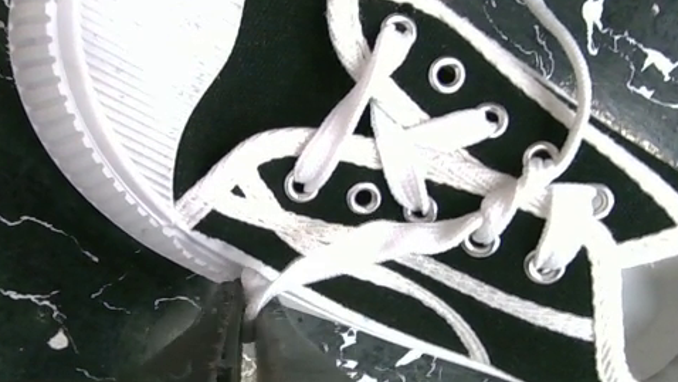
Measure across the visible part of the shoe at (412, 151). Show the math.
Real span ≈ 14.5 cm
Edges: (48, 151), (641, 151)
Span in the image = 641 - 48 = 593 px
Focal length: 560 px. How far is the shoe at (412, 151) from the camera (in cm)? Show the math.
Distance from the camera = focal length × real span / span in the image = 560 × 14.5 / 593 = 13.7 cm
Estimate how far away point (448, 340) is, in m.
0.156
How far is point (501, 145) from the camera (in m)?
0.129
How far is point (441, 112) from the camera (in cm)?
13.0
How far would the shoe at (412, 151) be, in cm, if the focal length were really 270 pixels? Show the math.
Distance from the camera = focal length × real span / span in the image = 270 × 14.5 / 593 = 6.6 cm
